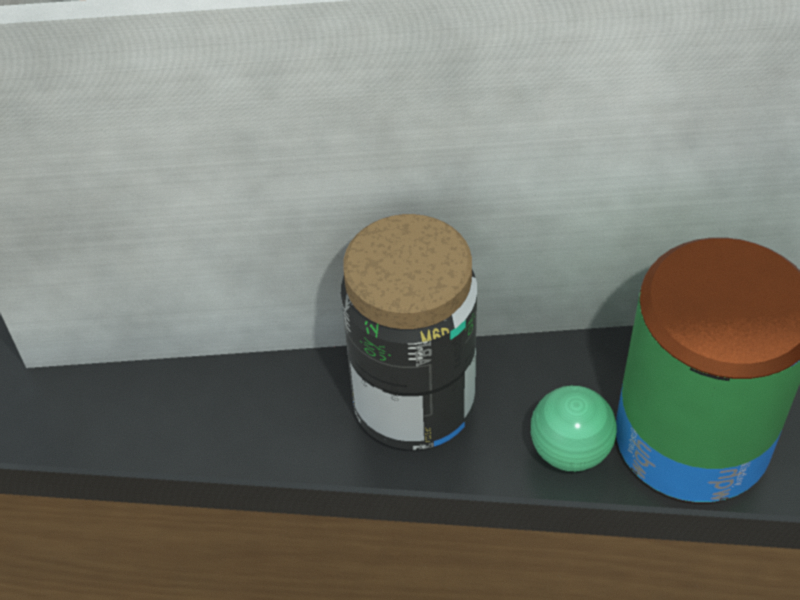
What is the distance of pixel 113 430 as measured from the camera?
62.0cm

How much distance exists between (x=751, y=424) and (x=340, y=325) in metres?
0.210

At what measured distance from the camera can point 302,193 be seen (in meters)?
0.556

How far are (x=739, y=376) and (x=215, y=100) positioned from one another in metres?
0.238

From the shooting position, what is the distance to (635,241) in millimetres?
596

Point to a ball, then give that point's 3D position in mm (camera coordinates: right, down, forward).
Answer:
(573, 428), at (79, 58, 569)

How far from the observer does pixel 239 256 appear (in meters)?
0.587

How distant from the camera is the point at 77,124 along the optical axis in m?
0.515

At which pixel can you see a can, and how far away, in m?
(710, 368), 0.501 m

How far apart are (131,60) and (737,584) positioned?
1.285 meters

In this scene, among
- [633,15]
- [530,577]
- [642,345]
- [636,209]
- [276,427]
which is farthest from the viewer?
[530,577]

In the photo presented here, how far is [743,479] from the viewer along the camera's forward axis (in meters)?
0.569

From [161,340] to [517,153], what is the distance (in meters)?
0.211

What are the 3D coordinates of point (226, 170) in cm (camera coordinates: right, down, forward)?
(-7.5, -5.6, 54.2)

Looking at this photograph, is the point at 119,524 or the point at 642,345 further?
the point at 119,524

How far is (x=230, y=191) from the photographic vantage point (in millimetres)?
552

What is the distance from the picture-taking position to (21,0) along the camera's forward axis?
0.646 m

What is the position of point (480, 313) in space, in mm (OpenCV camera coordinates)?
(41, 7, 633)

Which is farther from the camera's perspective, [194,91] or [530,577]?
[530,577]
